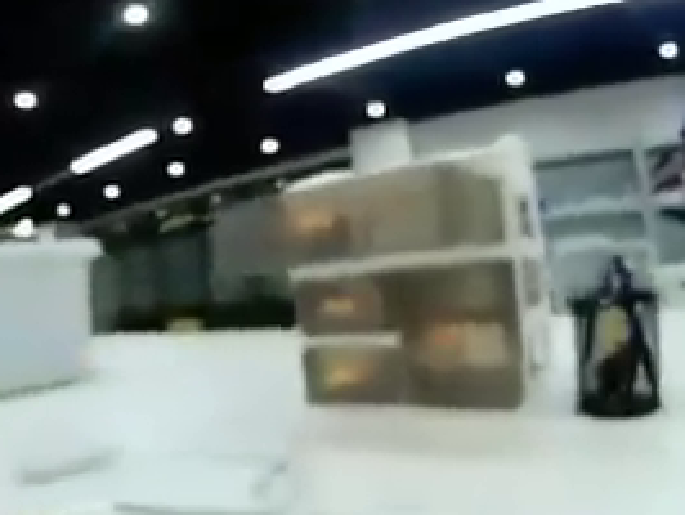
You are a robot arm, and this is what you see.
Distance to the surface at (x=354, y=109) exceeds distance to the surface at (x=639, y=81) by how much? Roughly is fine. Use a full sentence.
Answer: Relative to the camera, the surface at (x=354, y=109) is deeper than the surface at (x=639, y=81) by 1.1 meters.
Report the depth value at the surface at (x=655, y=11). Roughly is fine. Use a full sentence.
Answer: From where the picture was taken, the surface at (x=655, y=11) is about 3.6 meters away.
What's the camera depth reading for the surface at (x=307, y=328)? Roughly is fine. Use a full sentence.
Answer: The range from the camera to the surface at (x=307, y=328) is 0.5 meters.
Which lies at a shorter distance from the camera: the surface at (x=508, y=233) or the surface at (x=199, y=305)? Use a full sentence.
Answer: Weighing the surface at (x=508, y=233) against the surface at (x=199, y=305) for camera distance, the nearer is the surface at (x=508, y=233).
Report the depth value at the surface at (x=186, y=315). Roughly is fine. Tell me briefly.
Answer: The scene depth at the surface at (x=186, y=315) is 5.8 meters.
